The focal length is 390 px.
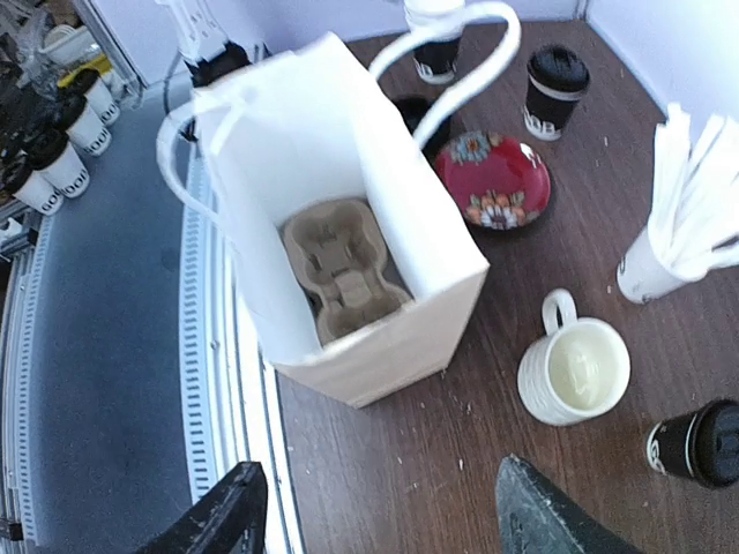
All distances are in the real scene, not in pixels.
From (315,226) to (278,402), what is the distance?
20.4cm

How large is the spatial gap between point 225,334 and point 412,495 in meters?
0.29

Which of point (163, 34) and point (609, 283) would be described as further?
point (163, 34)

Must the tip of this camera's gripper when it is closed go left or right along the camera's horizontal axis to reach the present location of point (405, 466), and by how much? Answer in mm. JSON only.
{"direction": "right", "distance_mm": 30}

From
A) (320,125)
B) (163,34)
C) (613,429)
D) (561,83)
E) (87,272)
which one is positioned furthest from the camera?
(163,34)

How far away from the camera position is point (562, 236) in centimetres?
46.0

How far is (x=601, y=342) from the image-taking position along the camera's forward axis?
1.116ft

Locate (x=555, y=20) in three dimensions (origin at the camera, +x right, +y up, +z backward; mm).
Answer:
(388, 545, -657)

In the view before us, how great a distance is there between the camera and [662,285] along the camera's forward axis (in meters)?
0.35

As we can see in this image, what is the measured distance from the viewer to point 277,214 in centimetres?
40.6

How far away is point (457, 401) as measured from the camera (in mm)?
399

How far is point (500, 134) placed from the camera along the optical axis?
53.4cm

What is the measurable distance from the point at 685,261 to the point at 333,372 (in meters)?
0.38

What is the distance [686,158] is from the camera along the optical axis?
10.17 inches

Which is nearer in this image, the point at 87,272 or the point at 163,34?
the point at 87,272

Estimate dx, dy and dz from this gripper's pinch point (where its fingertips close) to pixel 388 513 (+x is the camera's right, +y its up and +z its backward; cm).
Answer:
(1.2, -19.5, -26.6)

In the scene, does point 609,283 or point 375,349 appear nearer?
point 375,349

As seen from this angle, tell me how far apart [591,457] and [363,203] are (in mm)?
389

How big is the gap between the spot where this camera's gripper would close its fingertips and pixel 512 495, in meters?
0.03

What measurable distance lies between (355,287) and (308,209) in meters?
0.10

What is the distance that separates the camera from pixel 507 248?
1.515ft

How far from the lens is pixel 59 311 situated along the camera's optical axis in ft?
1.63

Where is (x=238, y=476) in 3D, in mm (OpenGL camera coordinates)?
(-32, -48, -81)

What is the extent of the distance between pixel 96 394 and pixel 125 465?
112 millimetres

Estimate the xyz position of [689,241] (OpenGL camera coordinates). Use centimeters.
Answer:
(33.5, 3.4, -32.3)

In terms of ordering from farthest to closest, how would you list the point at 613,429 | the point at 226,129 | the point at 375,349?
1. the point at 613,429
2. the point at 226,129
3. the point at 375,349

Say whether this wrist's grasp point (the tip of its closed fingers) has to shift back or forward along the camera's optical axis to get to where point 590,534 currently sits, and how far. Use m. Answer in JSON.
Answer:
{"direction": "back", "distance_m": 0.038}
